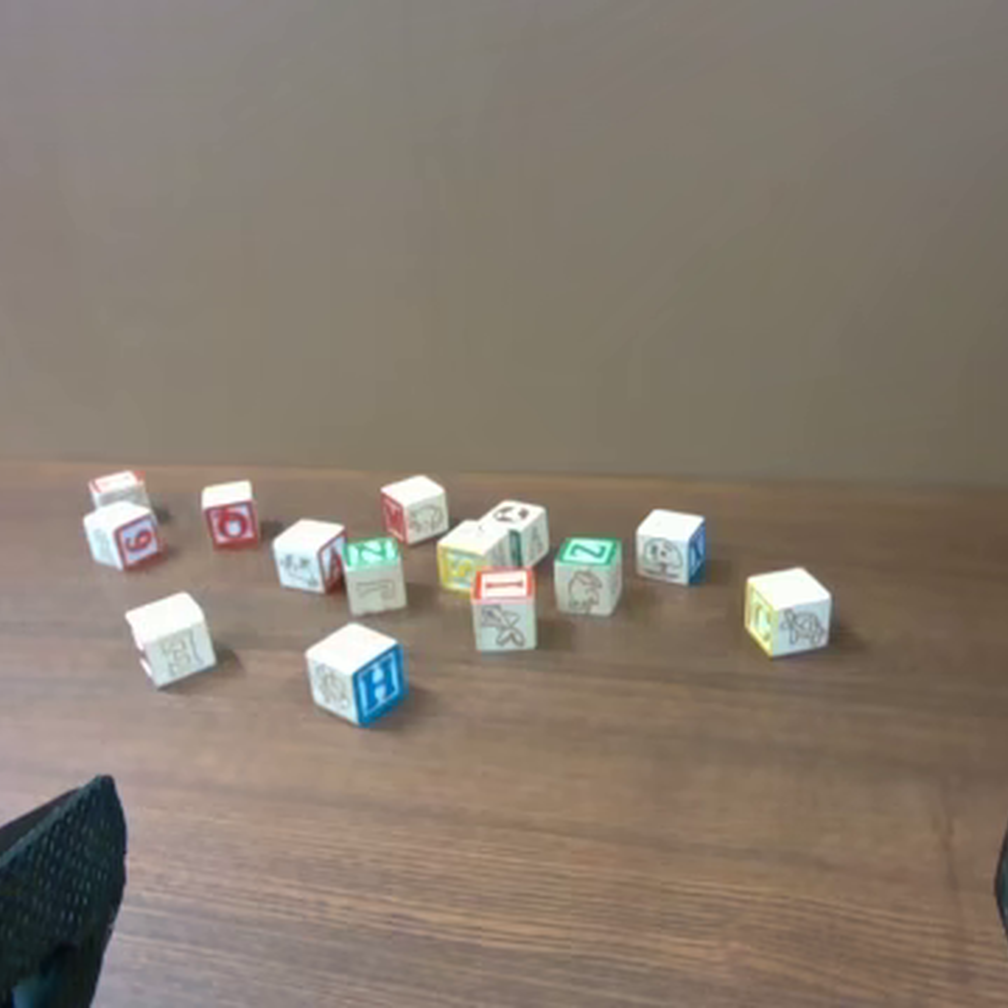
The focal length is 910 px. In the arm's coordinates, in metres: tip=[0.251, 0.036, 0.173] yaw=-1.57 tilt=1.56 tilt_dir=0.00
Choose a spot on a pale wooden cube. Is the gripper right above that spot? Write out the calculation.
Pale wooden cube: pixel (169, 631)
Spot straight below the gripper: below the image
Gap right in the image ~ -0.198 m
Gap up in the image ~ 0.296 m
Image right, in the arm's axes = (cos(yaw), sin(yaw)) = (cos(-1.57), sin(-1.57)) = (0.001, -1.000)
Image up, in the arm's axes = (-sin(yaw), cos(yaw)) = (1.000, 0.001)
Move = gap right * image right + gap up * image up = -0.198 * (0.001, -1.000) + 0.296 * (1.000, 0.001) = (0.296, 0.198) m
Target = tip + move = (0.251, 0.036) + (0.296, 0.198) = (0.547, 0.234) m
Length of the move = sqrt(0.296**2 + 0.198**2) = 0.356 m
Lined up (within 0.02 m)? 0.356 >= 0.02, so no
